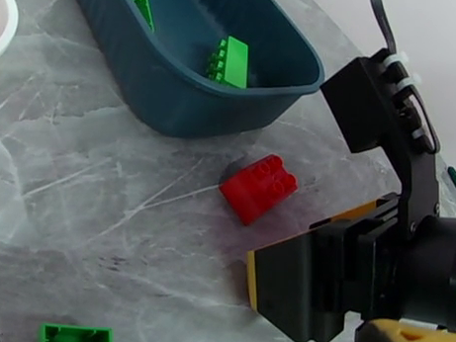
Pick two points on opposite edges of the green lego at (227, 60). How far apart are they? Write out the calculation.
Real span ≈ 3.0 cm
Endpoints: (211, 56), (248, 65)
Apparent span = √((248 − 211)² + (65 − 56)²) = 38 px
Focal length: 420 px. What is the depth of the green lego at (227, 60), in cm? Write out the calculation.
Depth = focal length × real span / apparent span = 420 × 3.0 / 38 = 33.2 cm
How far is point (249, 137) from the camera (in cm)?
32.9
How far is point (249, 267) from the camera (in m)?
0.225
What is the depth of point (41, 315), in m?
0.180
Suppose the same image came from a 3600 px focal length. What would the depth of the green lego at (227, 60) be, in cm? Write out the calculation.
Depth = focal length × real span / apparent span = 3600 × 3.0 / 38 = 284.2 cm
